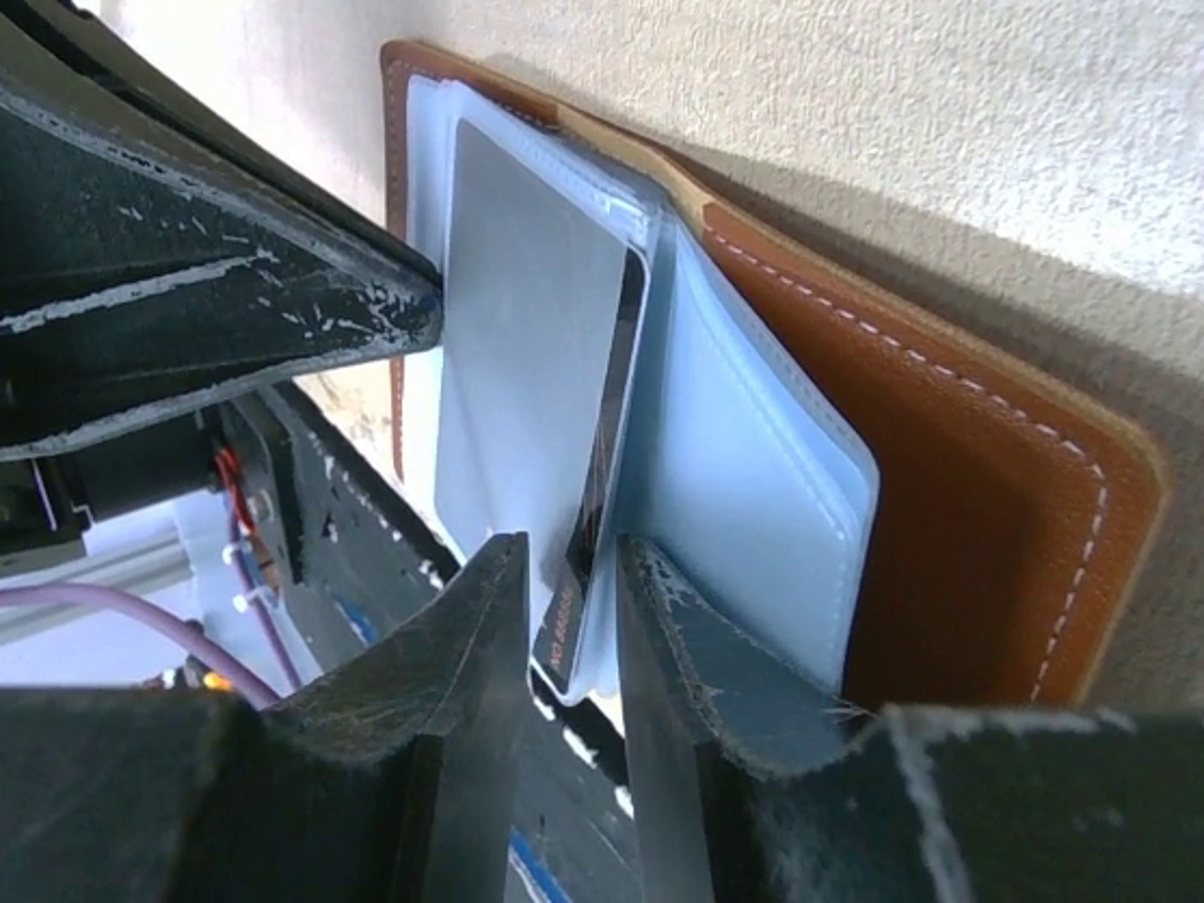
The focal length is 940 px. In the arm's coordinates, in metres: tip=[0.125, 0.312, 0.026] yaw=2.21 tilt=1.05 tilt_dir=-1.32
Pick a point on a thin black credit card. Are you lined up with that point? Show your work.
Thin black credit card: pixel (608, 428)
Going straight down, the gripper lands at: (575, 560)
Offset right in the picture ~ 0.005 m
Offset up in the picture ~ 0.026 m
Picture right, in the arm's axes = (cos(yaw), sin(yaw)) = (cos(2.21), sin(2.21)) = (-0.597, 0.803)
Picture up, in the arm's axes = (-sin(yaw), cos(yaw)) = (-0.803, -0.597)
Move = offset right * picture right + offset up * picture up = 0.005 * (-0.597, 0.803) + 0.026 * (-0.803, -0.597) = (-0.024, -0.012) m
Goal = tip + move = (0.125, 0.312) + (-0.024, -0.012) = (0.101, 0.300) m
Distance to move = sqrt((-0.024)**2 + (-0.012)**2) = 0.027 m
Lined up (within 0.02 m)? 0.027 >= 0.02, so no
